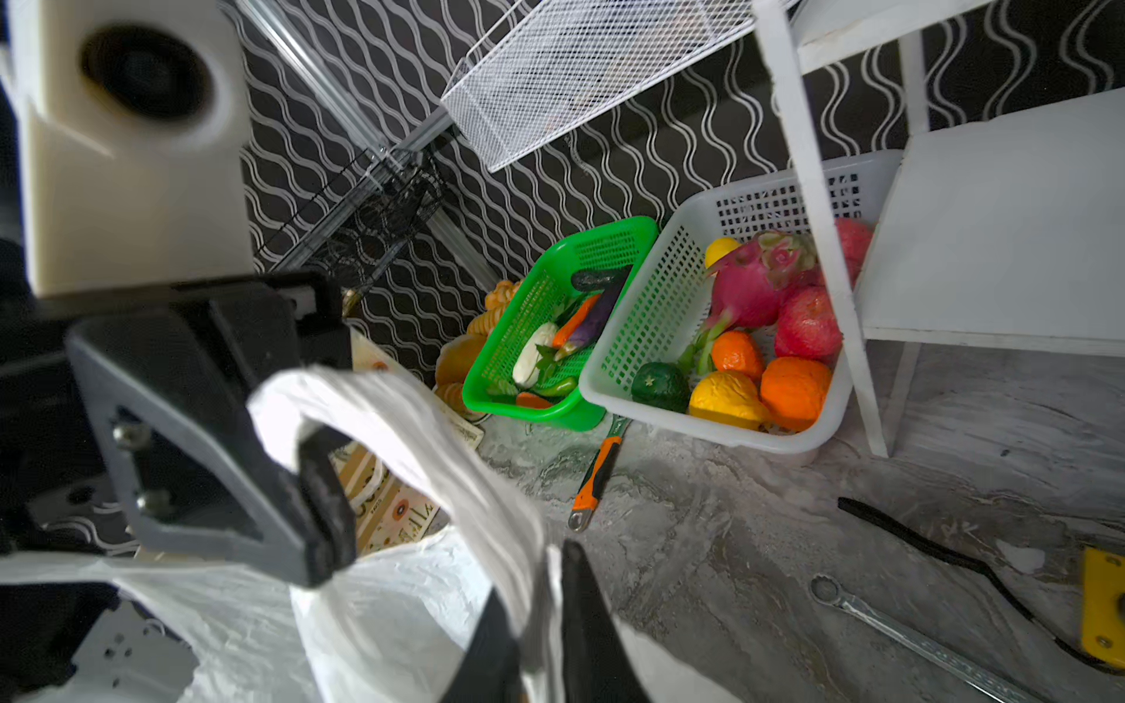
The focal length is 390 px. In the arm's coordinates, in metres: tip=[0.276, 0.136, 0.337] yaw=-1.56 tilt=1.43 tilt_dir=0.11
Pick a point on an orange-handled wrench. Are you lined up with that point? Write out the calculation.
Orange-handled wrench: pixel (597, 468)
Where the gripper would land if lowered straight down: (538, 565)
Offset right in the image ≈ -0.118 m (measured parallel to the ground, though from here the point appears right of the landing spot)
Offset up in the image ≈ 0.260 m
Image right, in the arm's axes = (cos(yaw), sin(yaw)) = (cos(-1.56), sin(-1.56)) = (0.011, -1.000)
Image up, in the arm's axes = (-sin(yaw), cos(yaw)) = (1.000, 0.011)
Move = offset right * image right + offset up * image up = -0.118 * (0.011, -1.000) + 0.260 * (1.000, 0.011) = (0.259, 0.121) m
Target = tip + move = (0.276, 0.136) + (0.259, 0.121) = (0.535, 0.257) m
Length of the move = sqrt(0.259^2 + 0.121^2) = 0.286 m
Lined up (within 0.02 m)? 0.286 >= 0.02, so no
